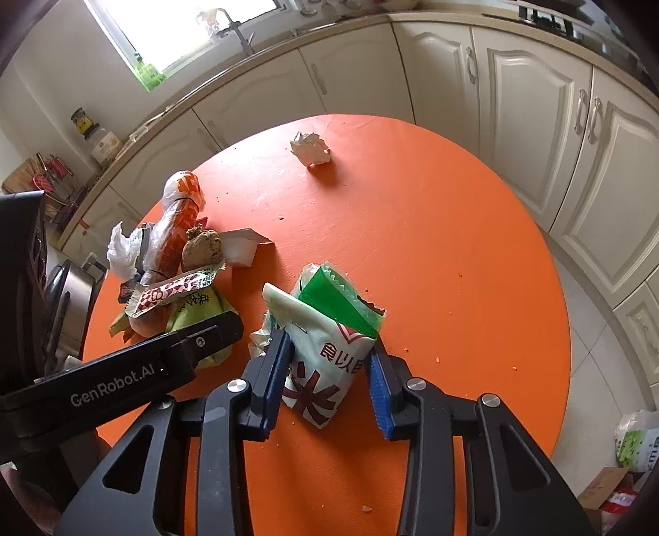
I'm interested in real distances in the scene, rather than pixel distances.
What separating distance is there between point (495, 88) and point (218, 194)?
88.7 centimetres

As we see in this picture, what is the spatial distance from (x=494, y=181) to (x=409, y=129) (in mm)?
111

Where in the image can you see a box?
[618, 473]

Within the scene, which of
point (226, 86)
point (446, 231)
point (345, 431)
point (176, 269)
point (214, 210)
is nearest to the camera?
point (345, 431)

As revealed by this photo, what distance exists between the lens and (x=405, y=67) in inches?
32.56

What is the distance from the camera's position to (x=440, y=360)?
115mm

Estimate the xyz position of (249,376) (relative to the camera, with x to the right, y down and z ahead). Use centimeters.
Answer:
(-2.7, 3.8, 8.4)

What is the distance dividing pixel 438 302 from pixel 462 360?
0.116 ft

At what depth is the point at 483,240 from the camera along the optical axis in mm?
138

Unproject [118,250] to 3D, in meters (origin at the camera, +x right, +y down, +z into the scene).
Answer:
(-0.203, -0.021, 0.188)

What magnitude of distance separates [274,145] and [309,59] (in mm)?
744

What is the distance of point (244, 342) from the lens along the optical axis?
16.3cm

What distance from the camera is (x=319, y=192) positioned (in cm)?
21.4

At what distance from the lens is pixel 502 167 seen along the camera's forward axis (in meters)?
0.750

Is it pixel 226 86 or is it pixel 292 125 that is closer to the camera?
pixel 292 125

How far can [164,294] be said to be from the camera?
156mm

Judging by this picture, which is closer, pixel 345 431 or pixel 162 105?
pixel 345 431

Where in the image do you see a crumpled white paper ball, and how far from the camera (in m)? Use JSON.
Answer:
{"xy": [310, 148], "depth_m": 0.216}

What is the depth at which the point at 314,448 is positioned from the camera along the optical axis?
0.112 metres
